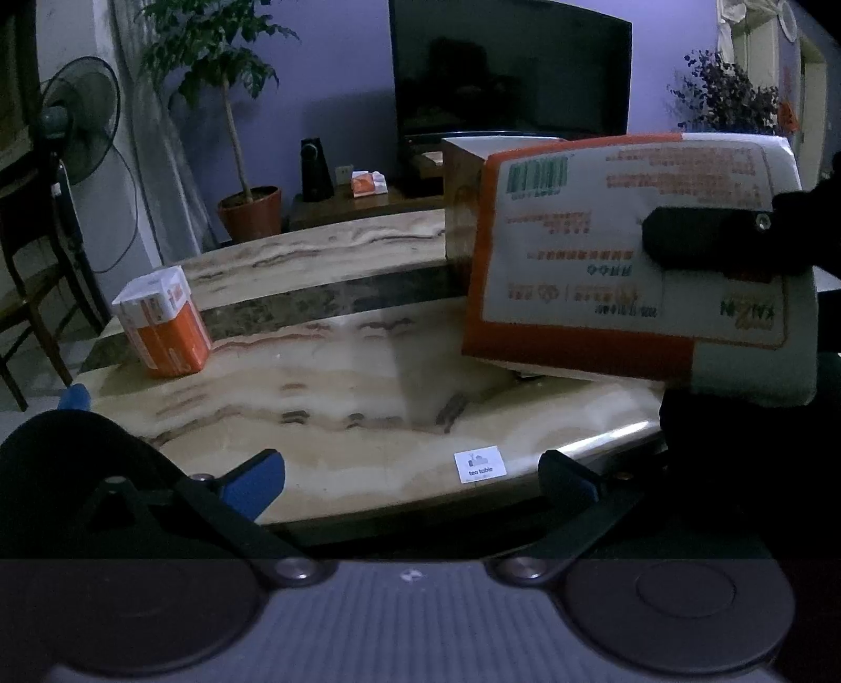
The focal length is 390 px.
the white label stuck there aperture needed ... 1.7 inches.
big tissue pack (x, y) ... [629, 262]
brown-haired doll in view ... N.
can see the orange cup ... N.
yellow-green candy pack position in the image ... Not visible.
marble table in view ... Y.
